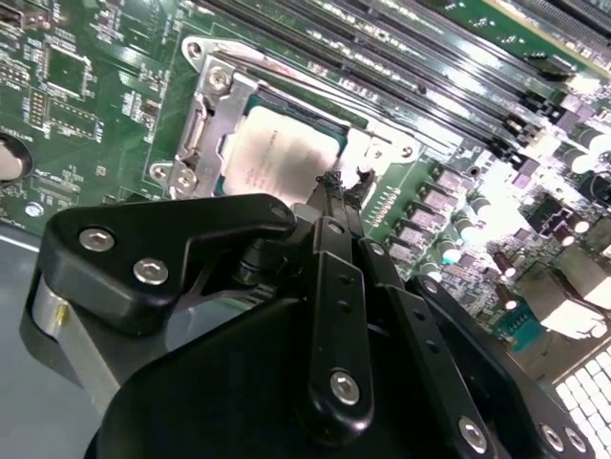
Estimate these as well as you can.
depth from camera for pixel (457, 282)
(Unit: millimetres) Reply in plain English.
In this image, the depth of pixel (457, 282) is roughly 198 mm.
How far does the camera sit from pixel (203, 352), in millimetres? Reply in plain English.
The depth of pixel (203, 352) is 65 mm.
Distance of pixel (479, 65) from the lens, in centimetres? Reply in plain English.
The distance between the lens and pixel (479, 65) is 14.0 cm.
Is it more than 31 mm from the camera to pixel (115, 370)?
Yes.
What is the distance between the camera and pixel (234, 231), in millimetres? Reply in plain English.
Along the camera's viewing axis, pixel (234, 231) is 96 mm out.
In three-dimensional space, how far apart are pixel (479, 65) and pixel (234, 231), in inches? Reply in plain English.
The segment joining pixel (479, 65) and pixel (234, 231) has a length of 4.4 in.
